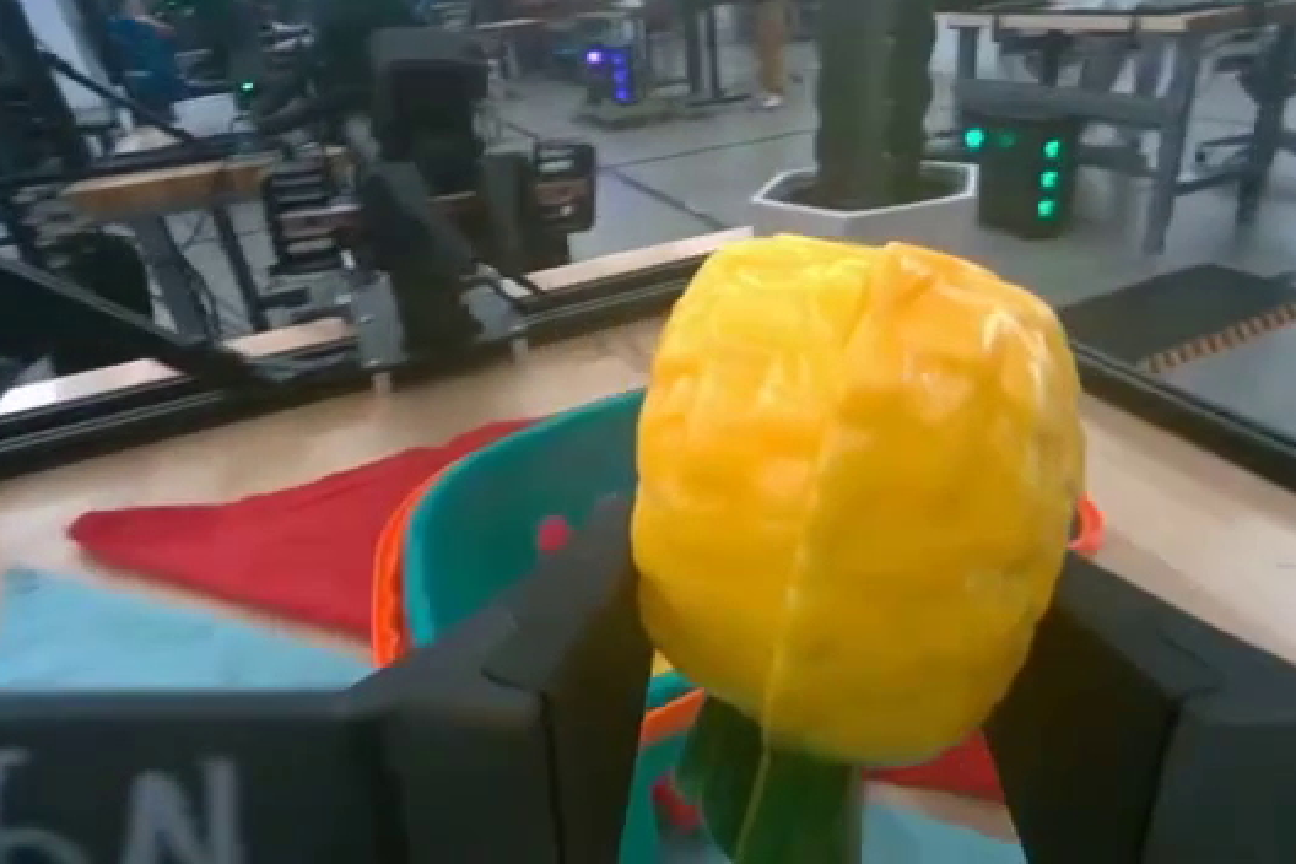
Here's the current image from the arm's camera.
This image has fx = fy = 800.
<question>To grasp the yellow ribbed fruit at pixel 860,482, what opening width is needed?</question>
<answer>4.4 centimetres</answer>
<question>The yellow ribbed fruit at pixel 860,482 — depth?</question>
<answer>7.0 centimetres</answer>
